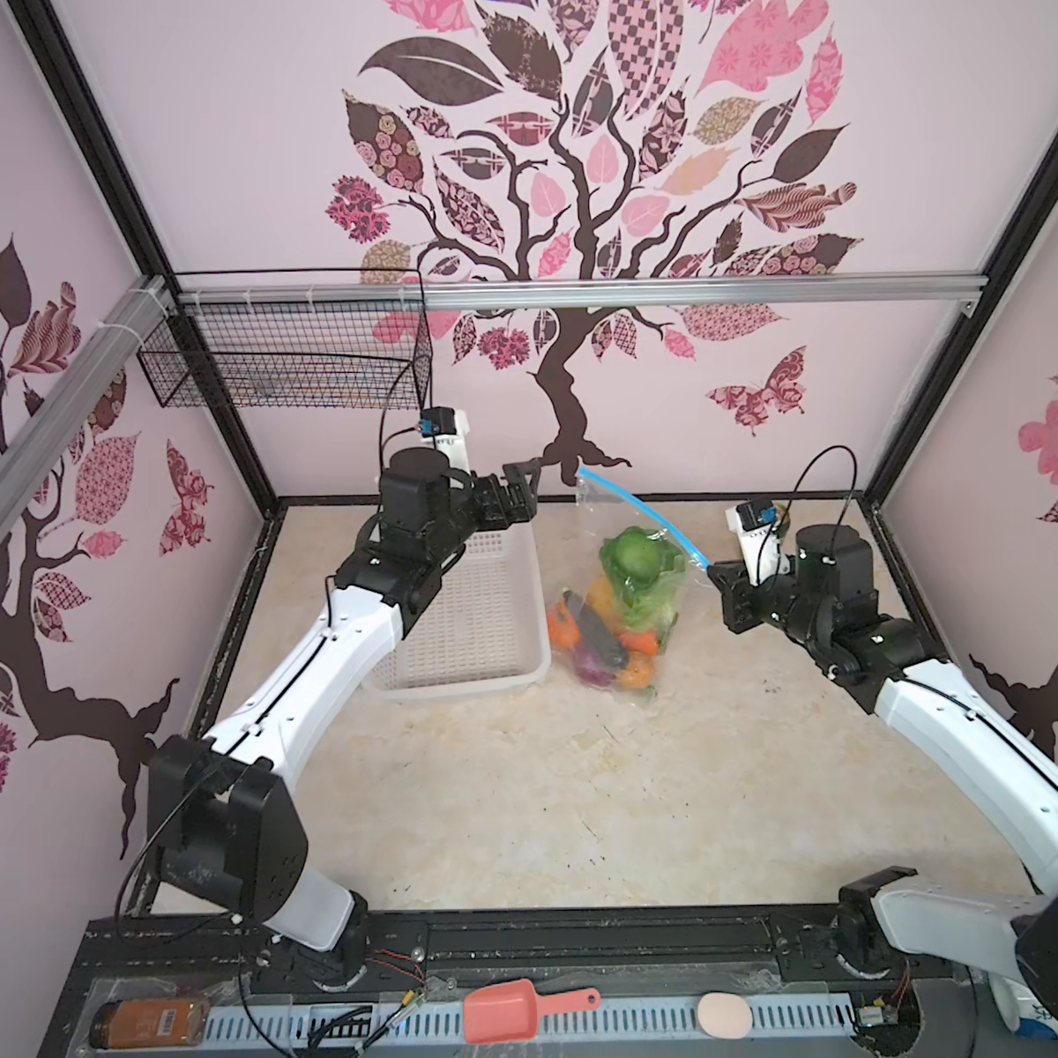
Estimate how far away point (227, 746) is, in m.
0.446
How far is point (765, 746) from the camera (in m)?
0.926
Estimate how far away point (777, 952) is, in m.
0.751
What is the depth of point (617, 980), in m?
0.747
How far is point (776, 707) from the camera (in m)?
0.966
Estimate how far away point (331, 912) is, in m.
0.626
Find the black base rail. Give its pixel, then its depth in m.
(806, 954), 0.748 m
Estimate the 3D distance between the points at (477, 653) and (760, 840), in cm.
48.4
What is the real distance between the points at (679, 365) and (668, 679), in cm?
51.9
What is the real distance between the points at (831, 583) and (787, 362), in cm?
60.9
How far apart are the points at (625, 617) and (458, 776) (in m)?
0.330
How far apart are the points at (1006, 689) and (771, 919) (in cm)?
50.8
